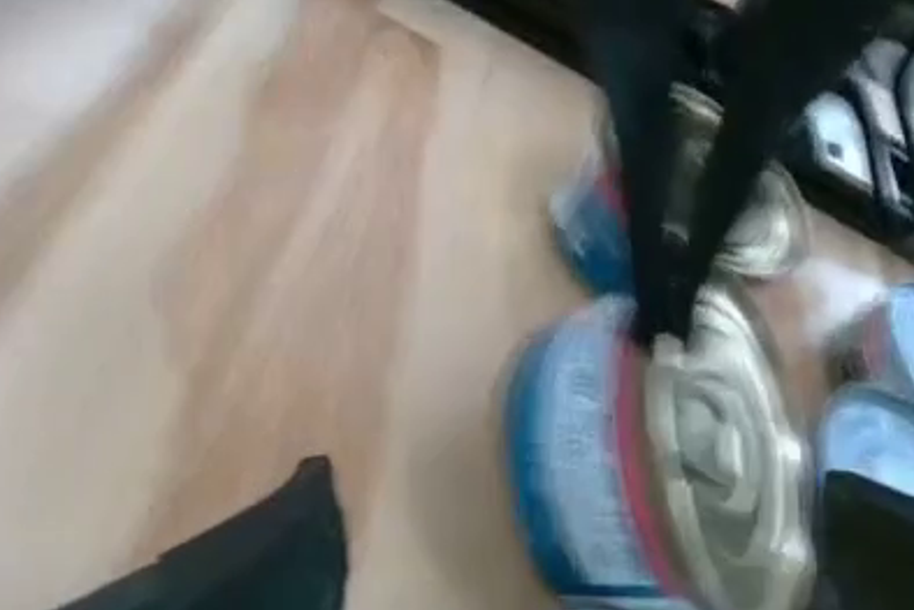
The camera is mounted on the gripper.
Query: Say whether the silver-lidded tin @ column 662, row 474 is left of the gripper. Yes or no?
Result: No.
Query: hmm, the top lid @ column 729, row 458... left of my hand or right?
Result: right
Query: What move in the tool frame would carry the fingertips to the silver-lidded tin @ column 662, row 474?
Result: 1.7 cm to the right, 2.0 cm down, 4.6 cm forward.
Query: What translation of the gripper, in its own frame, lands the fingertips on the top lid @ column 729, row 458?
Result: 3.9 cm to the right, 3.0 cm down, 7.3 cm forward.
